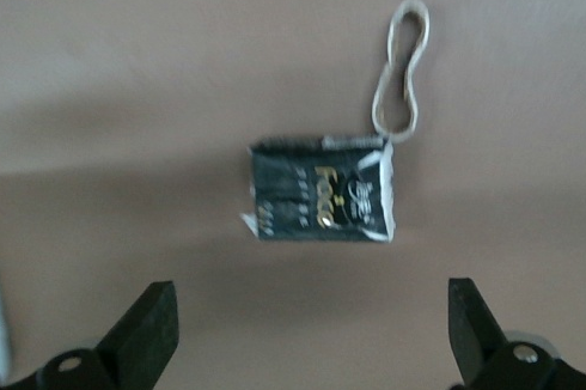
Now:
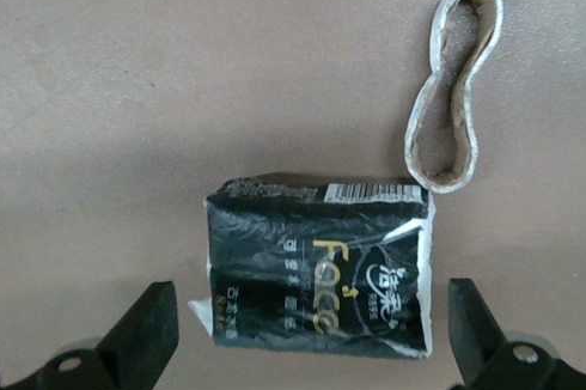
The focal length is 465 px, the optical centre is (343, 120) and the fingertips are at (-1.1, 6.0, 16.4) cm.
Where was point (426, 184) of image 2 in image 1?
[386, 135]
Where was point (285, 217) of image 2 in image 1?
[298, 156]
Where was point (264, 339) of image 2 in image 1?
[289, 232]
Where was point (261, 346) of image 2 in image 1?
[288, 238]
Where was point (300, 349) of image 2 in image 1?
[311, 238]
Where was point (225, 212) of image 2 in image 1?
[262, 156]
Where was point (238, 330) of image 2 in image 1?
[273, 228]
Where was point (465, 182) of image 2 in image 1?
[411, 132]
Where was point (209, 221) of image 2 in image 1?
[253, 162]
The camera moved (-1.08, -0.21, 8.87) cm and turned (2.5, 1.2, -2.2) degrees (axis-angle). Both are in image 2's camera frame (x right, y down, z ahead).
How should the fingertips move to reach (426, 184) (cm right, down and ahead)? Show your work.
Same point in image 1: (386, 135)
Lens distortion: small
With the camera's turn undone = (386, 135) rotated by (-2.5, -1.2, 2.2) degrees = (375, 157)
Disparity in x = 375 − 426 = -51 px
Pixels from centre = 375 − 343 = 32 px
Depth = (focal length × move right − pixels from centre × move ahead) ÷ disparity = (465 × (-1.08) − 32 × 8.87) ÷ (-51) = (-502.2 − 283.84) ÷ (-51) = -786.04 ÷ (-51) = 15.4 cm
Right of the camera = (x − centre x) × depth ÷ focal length = (426 − 343) × 15.4 ÷ 465 = 2.7 cm
Down from the camera = (y − centre y) × depth ÷ focal length = (184 − 120) × 15.4 ÷ 465 = 2.1 cm
From the fingertips = (right, down, depth) − fingertips = (2.7, 2.1, 15.4) − (-1.1, 6.0, 16.4) = (3.8, -3.9, -1.0) cm
Is that point where the fingertips would close? no
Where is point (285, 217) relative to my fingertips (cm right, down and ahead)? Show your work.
Same point in image 1: (298, 156)
Lens distortion: small
With the camera's turn undone = (298, 156) rotated by (-2.5, -1.2, 2.2) degrees = (286, 175)
Disparity in y = 175 − 217 = -42 px
Pixels from centre = 175 − 120 = 55 px
Depth = (focal length × move down − pixels from centre × move ahead) ÷ disparity = (465 × (-0.21) − 55 × 8.87) ÷ (-42) = (-97.65 − 487.85) ÷ (-42) = -585.5 ÷ (-42) = 13.9 cm
Right of the camera = (x − centre x) × depth ÷ focal length = (285 − 343) × 13.9 ÷ 465 = -1.7 cm
Down from the camera = (y − centre y) × depth ÷ focal length = (217 − 120) × 13.9 ÷ 465 = 2.9 cm
From the fingertips = (right, down, depth) − fingertips = (-1.7, 2.9, 13.9) − (-1.1, 6.0, 16.4) = (-0.6, -3.1, -2.5) cm
Is that point where the fingertips would close? no
